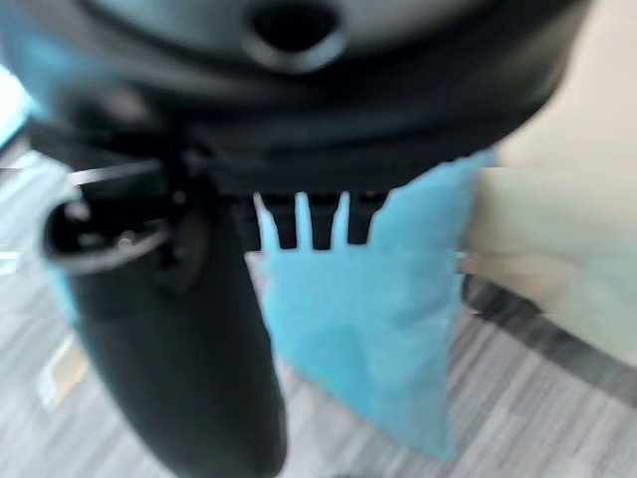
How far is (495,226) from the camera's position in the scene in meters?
0.309

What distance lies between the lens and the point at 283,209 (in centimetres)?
11.1

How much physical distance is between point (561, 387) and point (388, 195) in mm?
519

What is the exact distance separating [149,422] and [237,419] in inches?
0.93

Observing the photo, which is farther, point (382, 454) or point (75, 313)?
point (382, 454)

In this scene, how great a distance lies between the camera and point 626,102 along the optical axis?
0.192m

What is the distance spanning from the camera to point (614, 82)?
7.77 inches

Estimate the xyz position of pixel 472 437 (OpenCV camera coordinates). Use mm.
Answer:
(235, 287, 459)

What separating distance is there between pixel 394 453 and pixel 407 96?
573 millimetres

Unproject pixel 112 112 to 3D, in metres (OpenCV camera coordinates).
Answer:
(-0.035, -0.023, 0.051)

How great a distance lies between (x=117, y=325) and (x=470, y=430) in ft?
1.806

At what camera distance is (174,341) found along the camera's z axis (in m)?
0.071

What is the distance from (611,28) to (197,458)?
0.353 m

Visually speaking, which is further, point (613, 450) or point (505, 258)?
point (613, 450)

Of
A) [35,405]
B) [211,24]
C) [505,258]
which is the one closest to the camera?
[211,24]

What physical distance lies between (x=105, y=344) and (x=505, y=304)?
0.571 metres

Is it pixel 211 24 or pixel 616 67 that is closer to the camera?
pixel 211 24

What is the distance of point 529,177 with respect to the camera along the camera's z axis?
0.806ft

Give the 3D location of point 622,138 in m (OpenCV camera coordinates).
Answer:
(0.201, -0.073, 0.195)

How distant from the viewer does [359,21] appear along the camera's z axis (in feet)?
0.136

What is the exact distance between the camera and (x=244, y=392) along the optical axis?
8.9 cm

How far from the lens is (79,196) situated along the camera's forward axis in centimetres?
6.4

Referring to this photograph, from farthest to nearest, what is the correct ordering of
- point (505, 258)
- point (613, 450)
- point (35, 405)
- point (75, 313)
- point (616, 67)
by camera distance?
point (35, 405), point (613, 450), point (505, 258), point (616, 67), point (75, 313)
